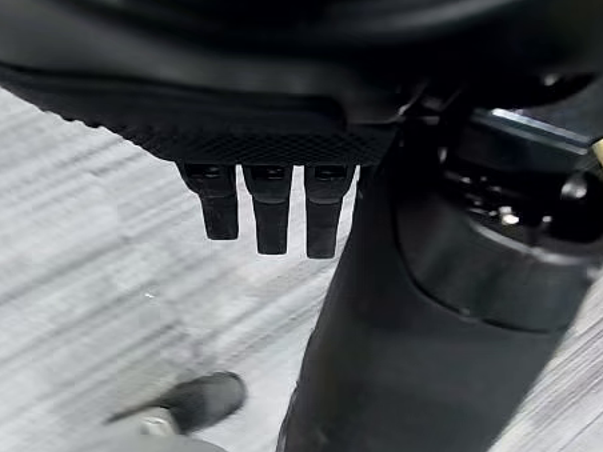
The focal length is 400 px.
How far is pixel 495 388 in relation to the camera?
6.0 centimetres

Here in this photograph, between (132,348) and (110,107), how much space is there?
49.8cm

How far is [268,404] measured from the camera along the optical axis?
518 mm

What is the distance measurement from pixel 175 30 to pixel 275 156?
0.158ft

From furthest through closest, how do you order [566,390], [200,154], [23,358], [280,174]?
1. [566,390]
2. [23,358]
3. [280,174]
4. [200,154]

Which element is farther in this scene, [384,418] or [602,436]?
[602,436]

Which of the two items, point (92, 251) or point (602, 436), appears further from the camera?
point (602, 436)

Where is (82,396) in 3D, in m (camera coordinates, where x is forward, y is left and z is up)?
(0.477, 0.258, -0.202)

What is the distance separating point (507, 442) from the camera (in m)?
0.58

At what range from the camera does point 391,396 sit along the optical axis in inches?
2.48

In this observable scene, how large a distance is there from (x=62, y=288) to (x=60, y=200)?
0.11 m

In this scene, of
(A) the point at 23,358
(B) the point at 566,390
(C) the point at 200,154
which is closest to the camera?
(C) the point at 200,154

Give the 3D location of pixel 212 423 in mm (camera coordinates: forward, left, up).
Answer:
(497, 109, -245)

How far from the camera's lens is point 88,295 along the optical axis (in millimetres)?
494

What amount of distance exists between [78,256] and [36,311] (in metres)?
0.08

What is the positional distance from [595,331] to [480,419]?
0.74m

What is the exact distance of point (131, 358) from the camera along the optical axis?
0.49 m

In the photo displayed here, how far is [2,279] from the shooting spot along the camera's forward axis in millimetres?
480

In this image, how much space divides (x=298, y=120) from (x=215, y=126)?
14 mm

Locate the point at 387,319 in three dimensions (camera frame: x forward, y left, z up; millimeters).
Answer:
(59, -13, -14)

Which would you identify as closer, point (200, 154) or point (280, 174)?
point (200, 154)

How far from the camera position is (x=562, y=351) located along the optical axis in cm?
62.1

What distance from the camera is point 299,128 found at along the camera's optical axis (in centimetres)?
6.5
